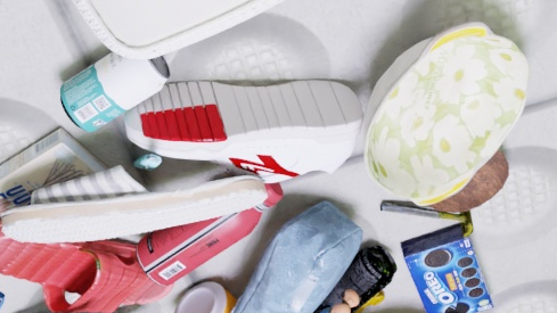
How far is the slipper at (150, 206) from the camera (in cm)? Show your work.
Edges: (2, 232), (267, 195)
Actual size across the view ≈ 27.3 cm
Size in pixels = sqrt((267 - 2)^2 + (232 - 195)^2) = 268 px
Focal length ≈ 1050 px
Depth = focal length * actual size / size in pixels = 1050 * 27.3 / 268 = 107.0 cm
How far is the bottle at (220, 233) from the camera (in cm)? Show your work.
Edges: (142, 271), (279, 184)
Actual size across the view ≈ 17.8 cm
Size in pixels = sqrt((279 - 142)^2 + (271 - 184)^2) = 162 px
Depth = focal length * actual size / size in pixels = 1050 * 17.8 / 162 = 115.4 cm
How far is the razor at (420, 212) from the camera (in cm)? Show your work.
Edges: (380, 209), (473, 225)
Actual size across the view ≈ 10.8 cm
Size in pixels = sqrt((473 - 380)^2 + (225 - 209)^2) = 94 px
Depth = focal length * actual size / size in pixels = 1050 * 10.8 / 94 = 120.6 cm
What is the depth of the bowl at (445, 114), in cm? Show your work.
Edges: (508, 38), (378, 183)
Actual size across the view ≈ 19.4 cm
Size in pixels = sqrt((508 - 378)^2 + (183 - 38)^2) = 195 px
Depth = focal length * actual size / size in pixels = 1050 * 19.4 / 195 = 104.5 cm
